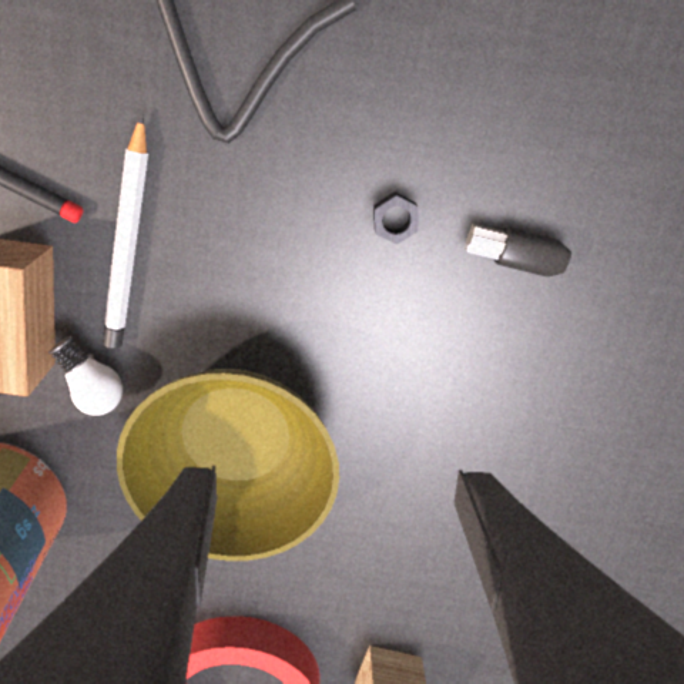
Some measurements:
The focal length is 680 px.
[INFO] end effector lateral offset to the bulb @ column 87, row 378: 11 cm to the left
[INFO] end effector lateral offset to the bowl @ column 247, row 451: 3 cm to the left
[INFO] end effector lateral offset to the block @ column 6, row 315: 14 cm to the left
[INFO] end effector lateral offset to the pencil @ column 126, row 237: 8 cm to the left
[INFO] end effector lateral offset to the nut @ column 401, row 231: 4 cm to the right
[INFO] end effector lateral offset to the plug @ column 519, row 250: 9 cm to the right
